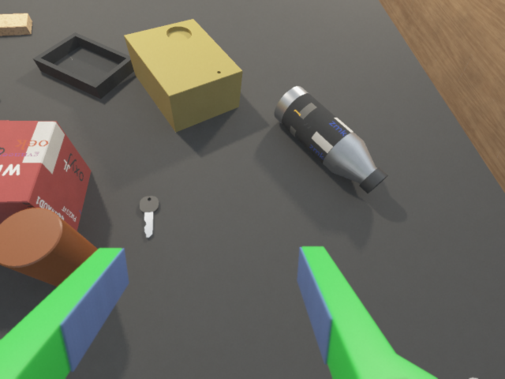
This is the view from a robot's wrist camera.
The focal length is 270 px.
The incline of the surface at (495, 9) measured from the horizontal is 90°.
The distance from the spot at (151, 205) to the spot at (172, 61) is 17.3 cm.
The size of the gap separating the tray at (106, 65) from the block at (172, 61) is 0.7 cm.
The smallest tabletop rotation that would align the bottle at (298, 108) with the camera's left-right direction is 51°.
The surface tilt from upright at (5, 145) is 90°.
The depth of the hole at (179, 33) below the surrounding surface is 0.5 cm.
